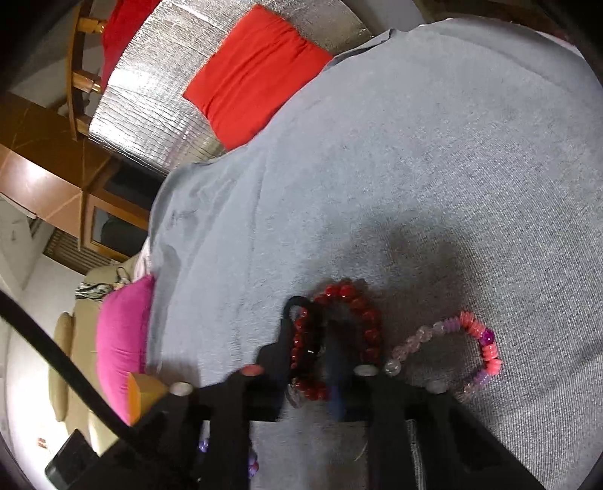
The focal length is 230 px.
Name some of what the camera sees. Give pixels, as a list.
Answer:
- black hair tie [297, 303]
- red bead bracelet [356, 310]

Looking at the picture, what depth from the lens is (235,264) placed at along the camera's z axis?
247 mm

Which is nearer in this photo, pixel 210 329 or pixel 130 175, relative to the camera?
pixel 210 329

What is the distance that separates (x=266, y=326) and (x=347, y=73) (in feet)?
1.21

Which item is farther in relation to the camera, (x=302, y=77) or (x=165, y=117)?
(x=165, y=117)

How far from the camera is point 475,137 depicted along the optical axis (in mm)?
100

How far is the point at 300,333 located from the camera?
125 mm

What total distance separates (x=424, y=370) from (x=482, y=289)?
0.148 ft

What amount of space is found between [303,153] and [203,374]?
27.3 cm

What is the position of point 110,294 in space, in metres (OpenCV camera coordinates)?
(-0.553, 0.085, 0.485)

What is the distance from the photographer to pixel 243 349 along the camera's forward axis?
180 mm

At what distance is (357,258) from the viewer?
13.6 cm

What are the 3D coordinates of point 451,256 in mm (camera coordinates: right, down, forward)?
(72, -4, 97)

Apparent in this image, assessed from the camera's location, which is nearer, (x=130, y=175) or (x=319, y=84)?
(x=319, y=84)

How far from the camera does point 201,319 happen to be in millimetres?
272

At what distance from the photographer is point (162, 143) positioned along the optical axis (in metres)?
0.71

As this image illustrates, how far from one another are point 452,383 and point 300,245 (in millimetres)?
138

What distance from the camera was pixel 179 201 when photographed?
484mm
